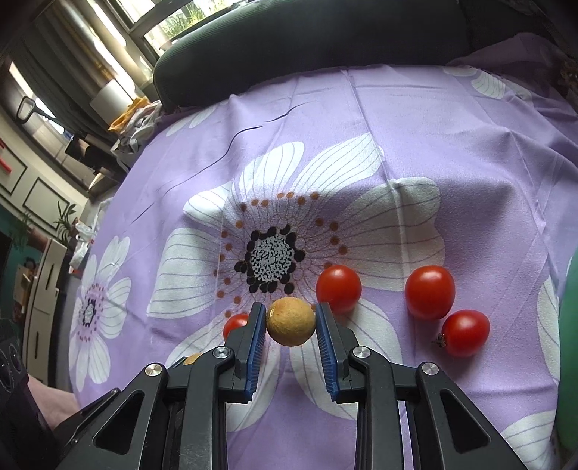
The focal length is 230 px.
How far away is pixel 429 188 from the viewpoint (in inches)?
4.97

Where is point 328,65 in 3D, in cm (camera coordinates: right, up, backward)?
(7.4, 32.7, -34.9)

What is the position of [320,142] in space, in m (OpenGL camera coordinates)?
(0.029, 0.087, -0.202)

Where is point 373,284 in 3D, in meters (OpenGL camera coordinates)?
(0.054, -0.031, -0.138)

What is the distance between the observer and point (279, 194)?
6.56 inches

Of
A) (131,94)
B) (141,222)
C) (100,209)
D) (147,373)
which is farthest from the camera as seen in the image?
(131,94)

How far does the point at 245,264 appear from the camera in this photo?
16.7 centimetres

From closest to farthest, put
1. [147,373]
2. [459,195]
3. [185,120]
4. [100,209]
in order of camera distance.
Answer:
[147,373] < [459,195] < [185,120] < [100,209]

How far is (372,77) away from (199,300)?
368mm

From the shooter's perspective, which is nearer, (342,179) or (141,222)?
(342,179)

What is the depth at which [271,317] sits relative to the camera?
0.375 feet

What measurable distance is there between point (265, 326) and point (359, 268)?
0.234ft

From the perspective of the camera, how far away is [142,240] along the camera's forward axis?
253mm

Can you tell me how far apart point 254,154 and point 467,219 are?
194 mm

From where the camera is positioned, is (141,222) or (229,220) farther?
(141,222)

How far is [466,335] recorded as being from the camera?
84 millimetres

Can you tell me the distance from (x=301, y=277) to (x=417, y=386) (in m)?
0.106

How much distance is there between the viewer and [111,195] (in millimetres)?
1461

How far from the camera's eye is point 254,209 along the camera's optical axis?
16.9 cm

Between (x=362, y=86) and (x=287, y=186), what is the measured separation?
220 mm

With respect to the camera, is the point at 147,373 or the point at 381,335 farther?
the point at 381,335

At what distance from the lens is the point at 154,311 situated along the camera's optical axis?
15.5 cm

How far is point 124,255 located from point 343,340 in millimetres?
300
